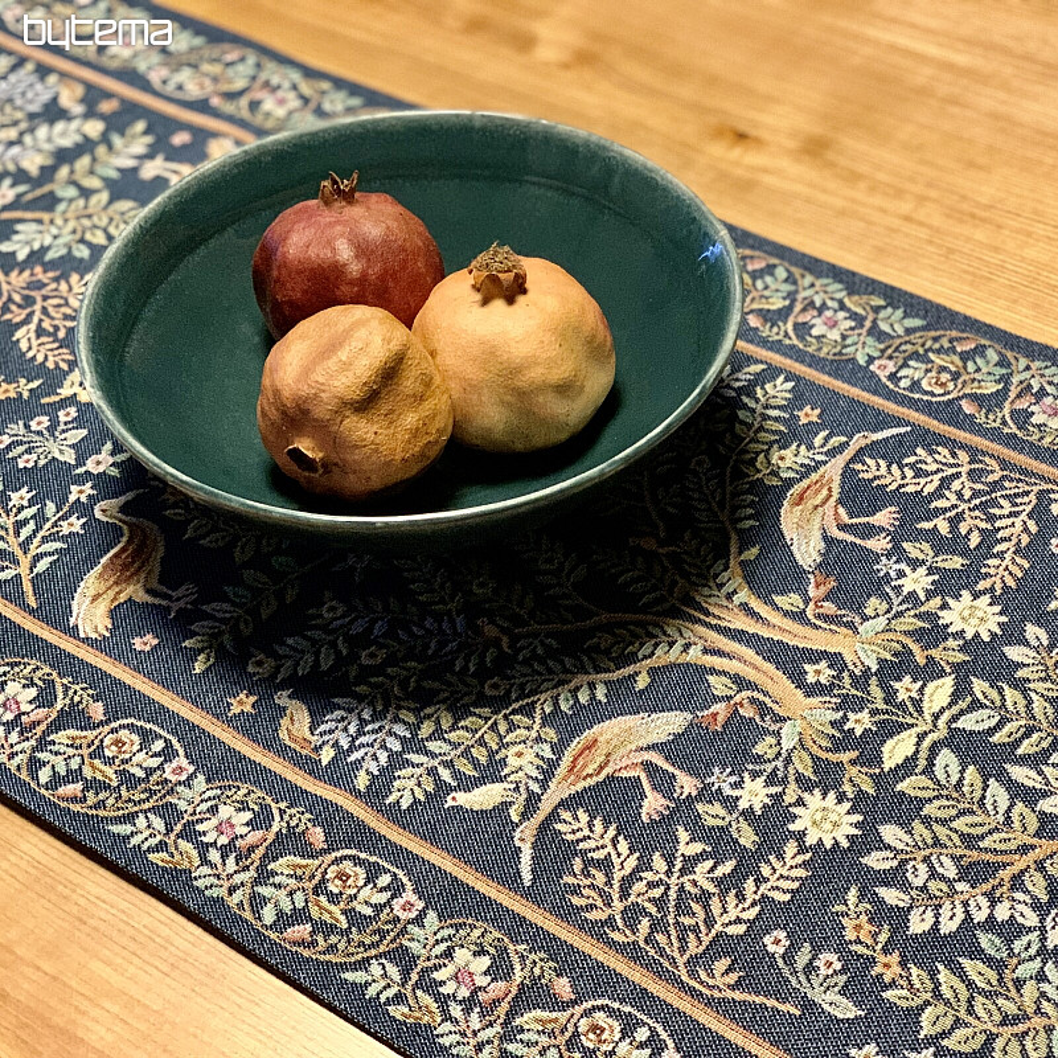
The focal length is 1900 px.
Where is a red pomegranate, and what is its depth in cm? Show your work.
Location: (344, 257)
Edge pixels: (254, 270), (437, 245)
Apparent size = sqrt((437 - 254)**2 + (270 - 245)**2) = 185 px
True size ~ 7.4 cm
Depth = focal length * true size / apparent size = 1900 * 7.4 / 185 = 76.0 cm
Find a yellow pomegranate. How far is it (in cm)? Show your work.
Location: (517, 352)
Edge pixels: (472, 262), (562, 439)
Apparent size = sqrt((562 - 472)**2 + (439 - 262)**2) = 199 px
True size ~ 7.7 cm
Depth = focal length * true size / apparent size = 1900 * 7.7 / 199 = 73.5 cm
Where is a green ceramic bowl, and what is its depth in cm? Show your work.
Location: (470, 201)
Edge pixels: (78, 355), (734, 270)
Apparent size = sqrt((734 - 78)**2 + (355 - 270)**2) = 661 px
True size ~ 27.9 cm
Depth = focal length * true size / apparent size = 1900 * 27.9 / 661 = 80.2 cm
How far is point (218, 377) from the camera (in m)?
0.800
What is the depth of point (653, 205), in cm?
80.6
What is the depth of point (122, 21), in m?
1.114
